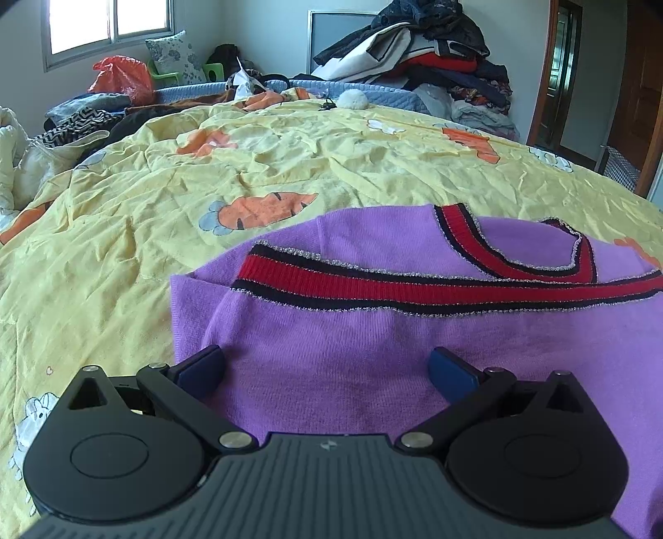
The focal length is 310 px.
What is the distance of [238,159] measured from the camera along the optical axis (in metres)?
0.316

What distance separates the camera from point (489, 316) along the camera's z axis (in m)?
0.157

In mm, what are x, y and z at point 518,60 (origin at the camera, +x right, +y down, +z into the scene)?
(1324, -1512, 1424)

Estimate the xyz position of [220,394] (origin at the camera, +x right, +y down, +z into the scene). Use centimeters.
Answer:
(-4.6, 5.0, 12.0)

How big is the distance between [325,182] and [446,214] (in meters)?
0.117

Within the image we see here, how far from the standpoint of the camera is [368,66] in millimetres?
1377

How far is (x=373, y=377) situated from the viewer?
13.2 centimetres

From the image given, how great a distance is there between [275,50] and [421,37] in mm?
1342

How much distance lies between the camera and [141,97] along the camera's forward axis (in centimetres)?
87.8

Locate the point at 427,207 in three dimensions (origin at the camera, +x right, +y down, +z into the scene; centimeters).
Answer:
(7.7, -5.4, 22.5)

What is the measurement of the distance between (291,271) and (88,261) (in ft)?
0.545

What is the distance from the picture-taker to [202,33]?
1.831 metres

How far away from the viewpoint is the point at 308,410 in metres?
0.118

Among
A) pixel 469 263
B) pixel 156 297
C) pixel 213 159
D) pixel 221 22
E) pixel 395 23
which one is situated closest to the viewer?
pixel 156 297

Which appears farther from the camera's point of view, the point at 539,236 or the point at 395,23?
the point at 395,23

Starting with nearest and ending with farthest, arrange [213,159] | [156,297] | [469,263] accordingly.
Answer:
1. [156,297]
2. [469,263]
3. [213,159]

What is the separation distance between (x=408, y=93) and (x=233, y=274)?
800mm

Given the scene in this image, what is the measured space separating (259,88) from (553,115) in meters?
3.992

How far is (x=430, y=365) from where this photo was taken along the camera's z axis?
5.28 inches

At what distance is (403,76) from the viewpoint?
148.7 cm

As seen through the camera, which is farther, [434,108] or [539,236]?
[434,108]

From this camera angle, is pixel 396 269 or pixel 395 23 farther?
pixel 395 23

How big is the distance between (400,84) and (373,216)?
1732 mm
